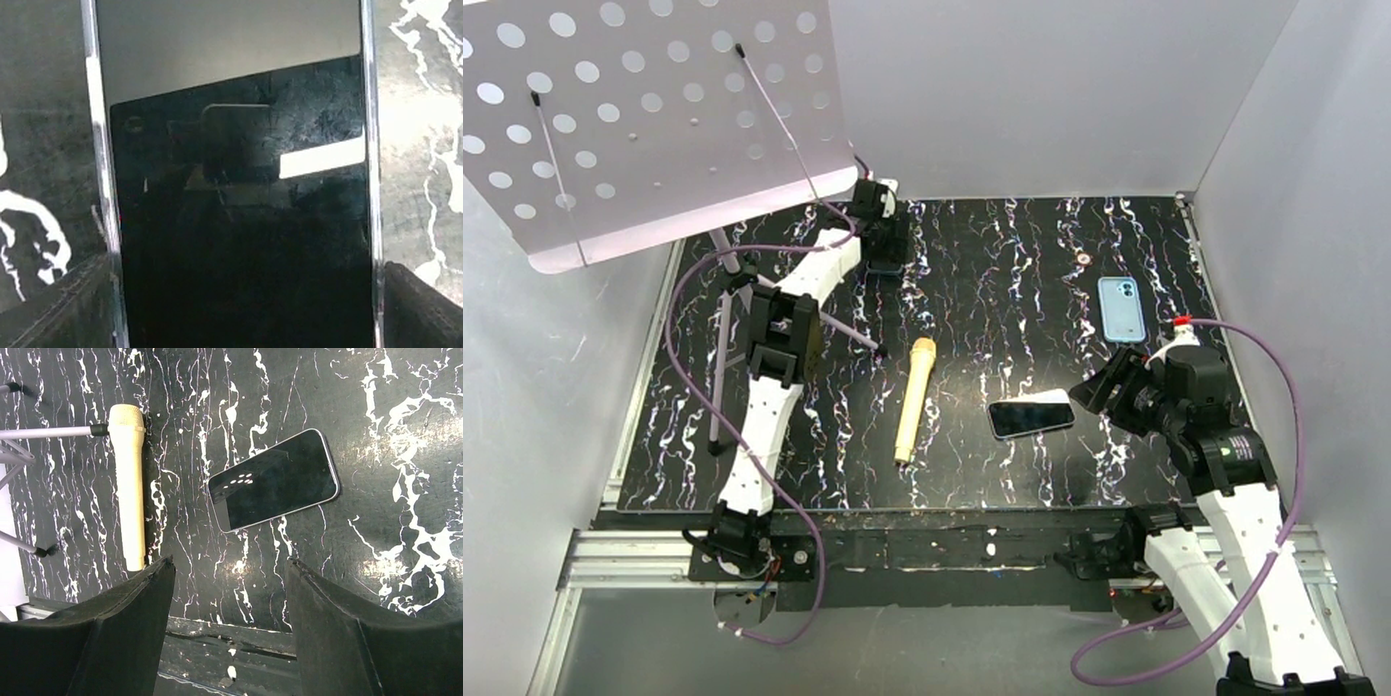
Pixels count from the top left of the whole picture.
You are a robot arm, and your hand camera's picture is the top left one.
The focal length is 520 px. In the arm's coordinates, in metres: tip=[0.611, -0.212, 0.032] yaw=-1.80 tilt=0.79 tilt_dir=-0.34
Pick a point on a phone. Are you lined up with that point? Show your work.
Phone: pixel (233, 153)
Spot straight below the gripper: (250, 272)
Error right in the picture: about -0.005 m
Error up in the picture: about 0.034 m
Picture right, in the arm's axes = (cos(yaw), sin(yaw)) = (cos(-1.80), sin(-1.80)) = (-0.227, -0.974)
Picture up, in the arm's axes = (-sin(yaw), cos(yaw)) = (0.974, -0.227)
Move = error right * picture right + error up * picture up = -0.005 * (-0.227, -0.974) + 0.034 * (0.974, -0.227) = (0.034, -0.003) m
Target = tip + move = (0.611, -0.212) + (0.034, -0.003) = (0.645, -0.215) m
Distance to move = sqrt(0.034^2 + (-0.003)^2) = 0.034 m
Lined up (within 0.02 m)? 0.034 >= 0.02, so no
